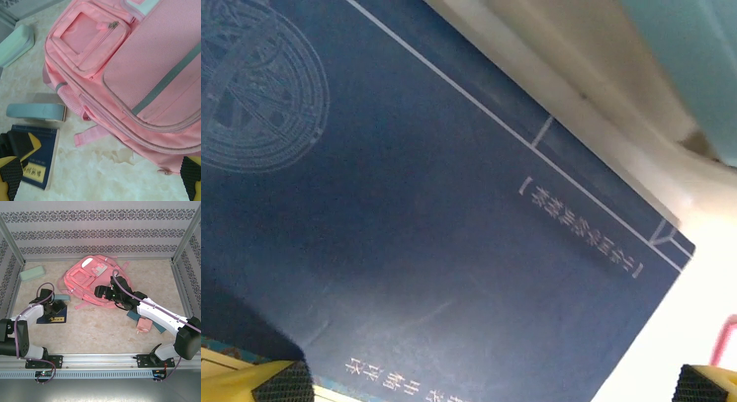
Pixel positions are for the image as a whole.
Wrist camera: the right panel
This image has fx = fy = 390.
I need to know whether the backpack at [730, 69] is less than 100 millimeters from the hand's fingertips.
yes
